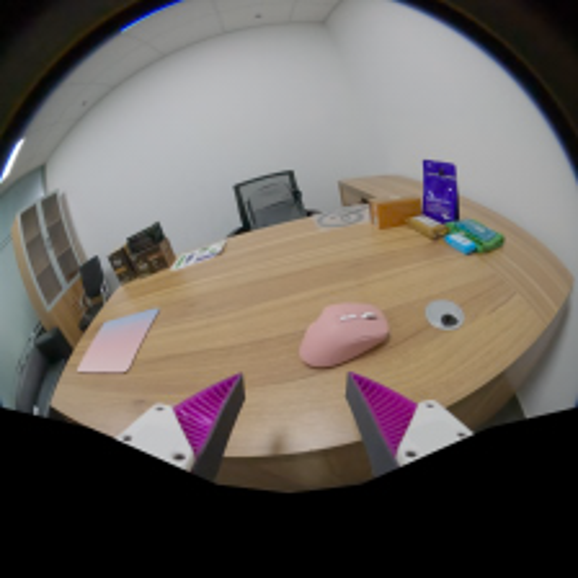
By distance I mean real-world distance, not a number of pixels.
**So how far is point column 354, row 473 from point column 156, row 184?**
229cm.

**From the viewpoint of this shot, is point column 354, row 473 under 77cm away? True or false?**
True.

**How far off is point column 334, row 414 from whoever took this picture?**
21cm.

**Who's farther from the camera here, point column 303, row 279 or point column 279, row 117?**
Point column 279, row 117.

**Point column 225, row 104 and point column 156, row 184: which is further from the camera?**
Point column 156, row 184.

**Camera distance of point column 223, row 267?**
61cm.

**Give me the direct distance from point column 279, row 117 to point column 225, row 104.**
48cm.

